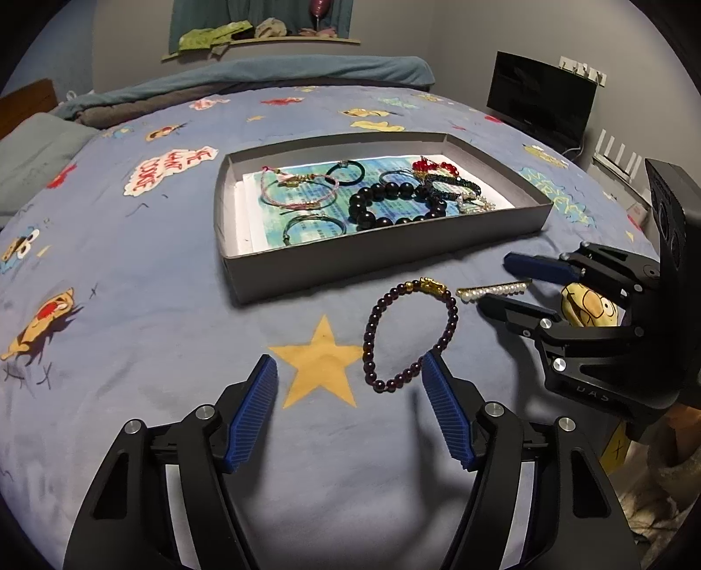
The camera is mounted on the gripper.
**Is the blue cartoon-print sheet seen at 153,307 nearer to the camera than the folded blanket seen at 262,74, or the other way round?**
the blue cartoon-print sheet

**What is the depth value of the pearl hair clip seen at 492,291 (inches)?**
about 6.5 inches

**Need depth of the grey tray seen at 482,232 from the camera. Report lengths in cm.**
about 18.7 centimeters

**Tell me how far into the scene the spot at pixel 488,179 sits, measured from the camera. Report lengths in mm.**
about 281 millimeters

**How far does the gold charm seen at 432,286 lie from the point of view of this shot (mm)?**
about 164 millimeters

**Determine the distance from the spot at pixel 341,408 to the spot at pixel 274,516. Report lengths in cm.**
about 6.4 centimeters

